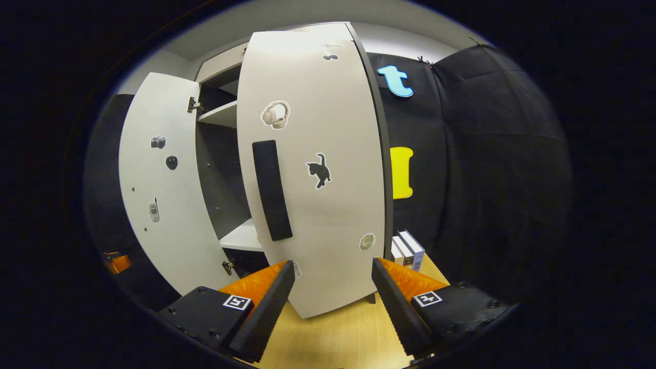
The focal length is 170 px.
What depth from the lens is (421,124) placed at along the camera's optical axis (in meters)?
0.719

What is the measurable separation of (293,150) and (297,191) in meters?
0.074

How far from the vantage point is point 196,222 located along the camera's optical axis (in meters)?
0.325

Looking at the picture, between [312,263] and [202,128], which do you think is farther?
[202,128]

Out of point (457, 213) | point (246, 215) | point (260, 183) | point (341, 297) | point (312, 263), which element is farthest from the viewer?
point (457, 213)

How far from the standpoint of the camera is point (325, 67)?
0.235m

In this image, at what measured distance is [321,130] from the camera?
258 mm

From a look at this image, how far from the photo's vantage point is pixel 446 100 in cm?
63.6

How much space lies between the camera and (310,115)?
0.808 feet

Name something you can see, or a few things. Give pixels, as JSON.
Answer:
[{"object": "black bar handle", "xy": [271, 190]}]

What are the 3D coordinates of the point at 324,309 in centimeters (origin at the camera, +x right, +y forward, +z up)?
(-1.2, 31.6, -36.2)

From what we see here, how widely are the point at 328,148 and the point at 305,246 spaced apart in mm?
198

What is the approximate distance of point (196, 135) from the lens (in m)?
0.339

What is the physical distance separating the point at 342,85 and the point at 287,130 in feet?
0.506

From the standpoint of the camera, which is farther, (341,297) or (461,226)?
(461,226)

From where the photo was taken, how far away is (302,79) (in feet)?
0.739

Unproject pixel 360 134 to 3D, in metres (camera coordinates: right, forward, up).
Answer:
(0.059, 0.283, 0.114)

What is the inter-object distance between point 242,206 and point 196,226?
0.268m
